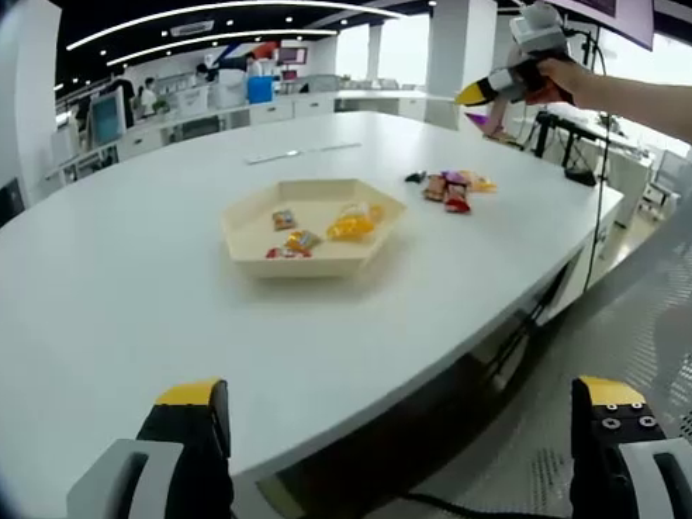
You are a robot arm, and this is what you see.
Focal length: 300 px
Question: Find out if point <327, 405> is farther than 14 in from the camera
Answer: no

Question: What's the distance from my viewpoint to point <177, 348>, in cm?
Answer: 20.7 cm

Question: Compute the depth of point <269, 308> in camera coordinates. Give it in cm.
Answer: 24.6 cm

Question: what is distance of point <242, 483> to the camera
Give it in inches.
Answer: 5.3 in

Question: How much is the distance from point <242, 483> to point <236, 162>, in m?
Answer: 0.639 m

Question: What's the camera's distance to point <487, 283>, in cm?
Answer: 26.1 cm

